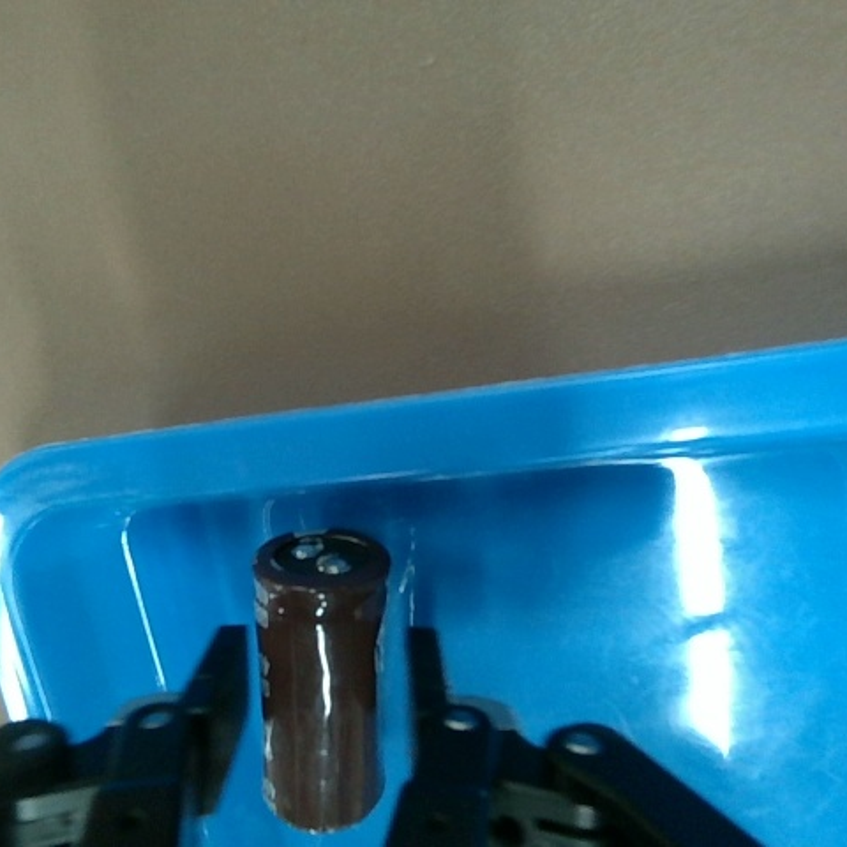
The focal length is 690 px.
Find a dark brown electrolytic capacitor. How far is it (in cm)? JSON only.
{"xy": [318, 689], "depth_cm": 13.8}
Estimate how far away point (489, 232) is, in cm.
13.8
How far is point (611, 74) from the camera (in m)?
0.12
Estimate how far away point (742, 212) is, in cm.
12.5
